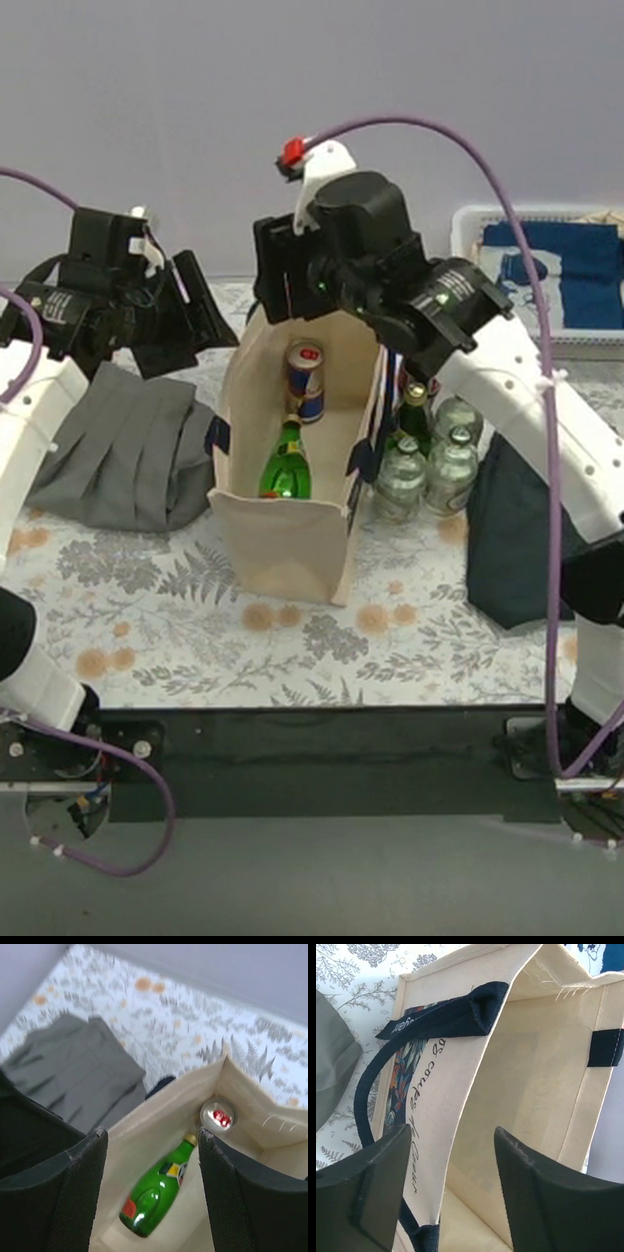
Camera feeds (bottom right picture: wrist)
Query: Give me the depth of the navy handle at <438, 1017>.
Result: 0.198 m
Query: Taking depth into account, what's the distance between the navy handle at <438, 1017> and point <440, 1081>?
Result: 0.050 m
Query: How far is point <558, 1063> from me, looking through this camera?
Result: 0.292 m
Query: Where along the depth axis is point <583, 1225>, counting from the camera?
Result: 0.054 m
